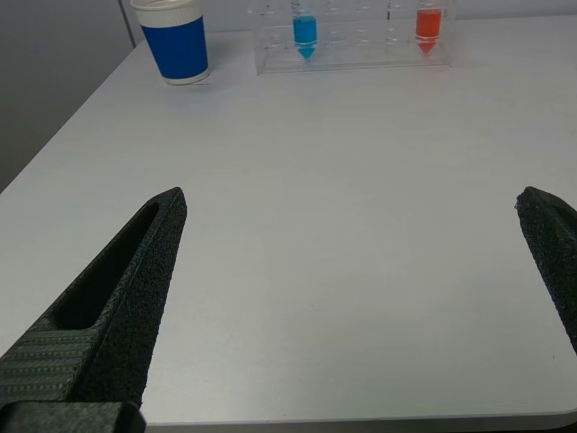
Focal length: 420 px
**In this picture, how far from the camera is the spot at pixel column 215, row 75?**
Somewhere near 21.4 inches.

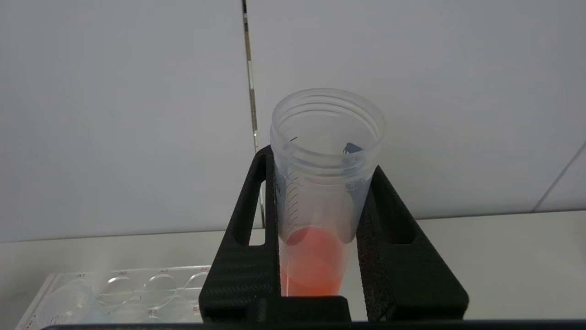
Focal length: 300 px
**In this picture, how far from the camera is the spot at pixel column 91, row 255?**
Somewhere near 15.0 inches.

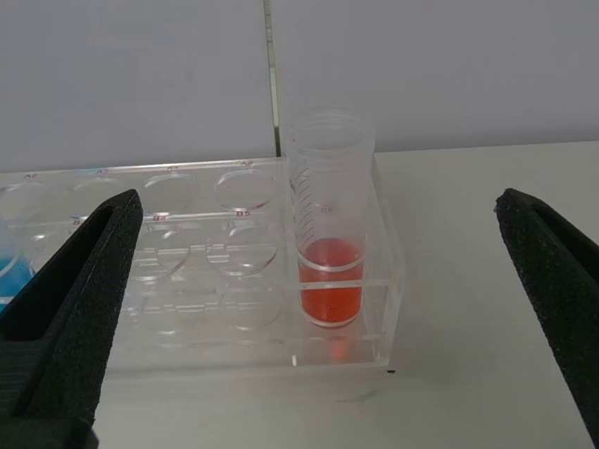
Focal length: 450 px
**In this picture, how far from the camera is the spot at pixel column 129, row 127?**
Somewhere near 13.1 inches.

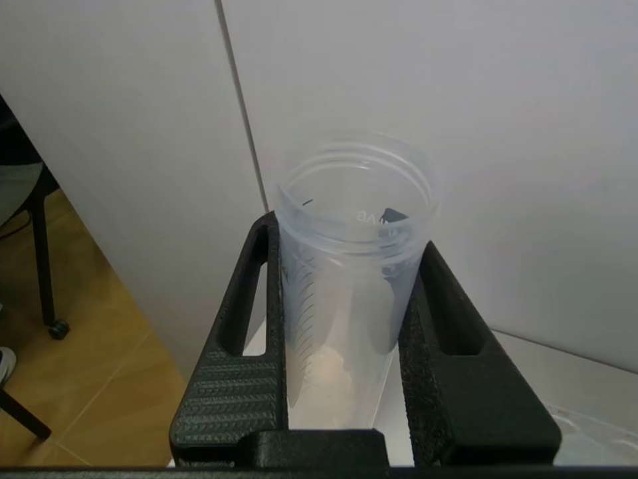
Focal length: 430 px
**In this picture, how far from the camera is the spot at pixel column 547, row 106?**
Somewhere near 10.5 inches.

